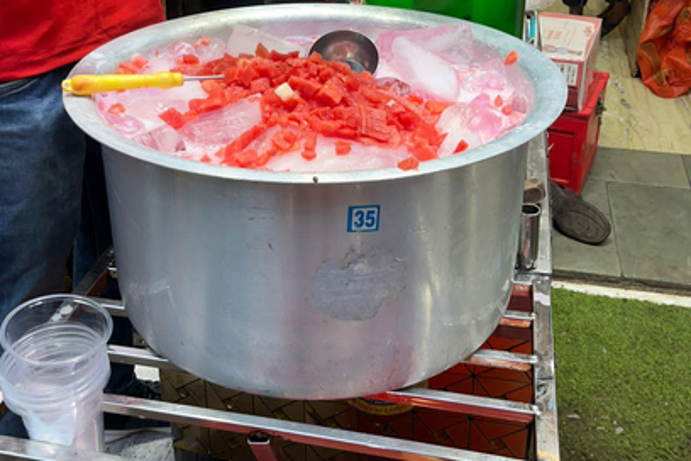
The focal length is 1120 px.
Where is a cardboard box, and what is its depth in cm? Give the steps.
Location: (573, 51)
Endpoints: (564, 16), (583, 107)
Span in the image = √((583 - 564)² + (107 - 16)²) = 93 px
Real span ≈ 22.6 cm
Distance = focal length · real span / span in the image = 1120 · 22.6 / 93 = 272.2 cm
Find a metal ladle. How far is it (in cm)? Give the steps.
Location: (348, 49)
Endpoints: (315, 41), (378, 58)
Span in the image = √((378 - 315)² + (58 - 41)²) = 65 px
Real span ≈ 8.3 cm
Distance = focal length · real span / span in the image = 1120 · 8.3 / 65 = 143.0 cm
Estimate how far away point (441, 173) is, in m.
1.108
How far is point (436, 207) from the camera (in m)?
1.129
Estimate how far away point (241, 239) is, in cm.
113.0
